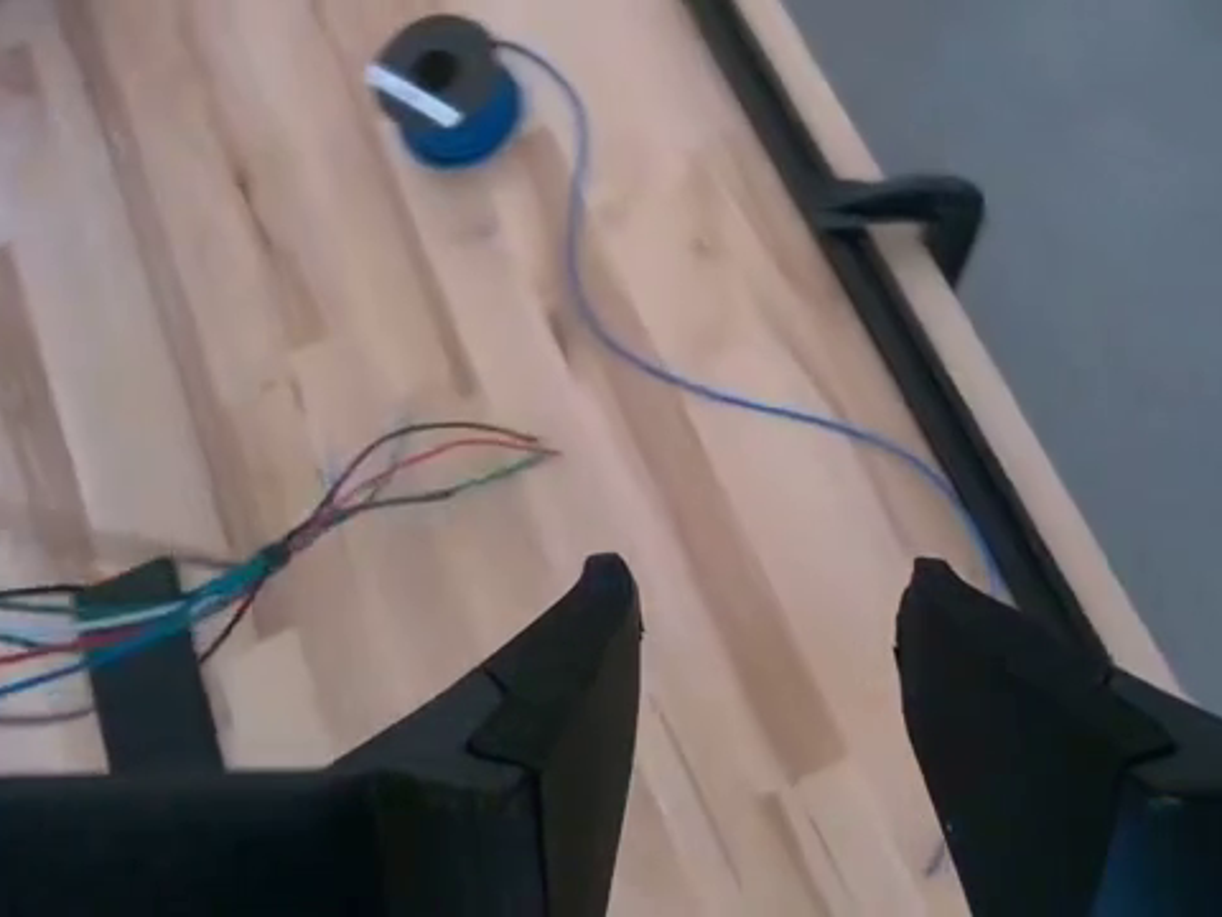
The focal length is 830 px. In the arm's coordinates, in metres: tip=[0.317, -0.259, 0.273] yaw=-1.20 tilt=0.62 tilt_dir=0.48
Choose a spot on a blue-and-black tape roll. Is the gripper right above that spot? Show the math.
Blue-and-black tape roll: at (451, 92)
Where the gripper would land: (767, 653)
Error right in the picture ≈ -0.152 m
Error up in the picture ≈ 0.274 m
Picture right, in the arm's axes = (cos(yaw), sin(yaw)) = (cos(-1.20), sin(-1.20)) = (0.362, -0.932)
Picture up, in the arm's axes = (-sin(yaw), cos(yaw)) = (0.932, 0.362)
Move = error right · picture right + error up · picture up = -0.152 · (0.362, -0.932) + 0.274 · (0.932, 0.362) = (0.200, 0.241) m
Target = tip + move = (0.317, -0.259) + (0.200, 0.241) = (0.517, -0.018) m
Length of the move = √(0.200² + 0.241²) = 0.313 m
Lined up (within 0.02 m)? 0.313 ≥ 0.02, so no
